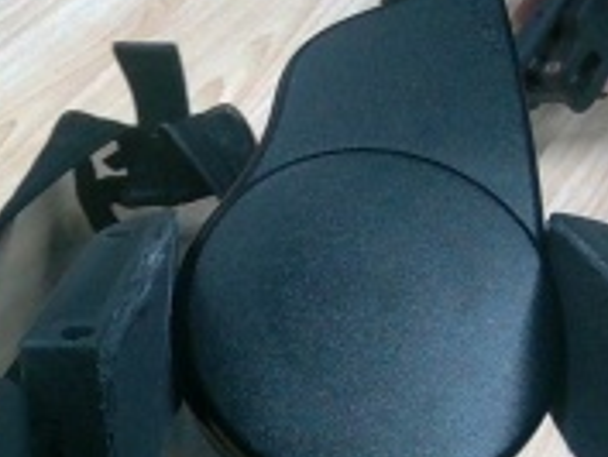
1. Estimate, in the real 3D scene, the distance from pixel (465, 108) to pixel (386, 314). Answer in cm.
Approximately 3.6 centimetres.
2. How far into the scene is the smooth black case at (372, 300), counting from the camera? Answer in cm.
Approximately 9.3 centimetres.
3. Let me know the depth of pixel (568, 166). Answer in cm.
Approximately 29.5 centimetres.
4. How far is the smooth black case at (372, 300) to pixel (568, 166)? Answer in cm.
Approximately 22.6 centimetres.
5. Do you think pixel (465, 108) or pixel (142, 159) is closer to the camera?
Pixel (465, 108).
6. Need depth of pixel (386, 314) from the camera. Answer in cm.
Approximately 9.2 centimetres.
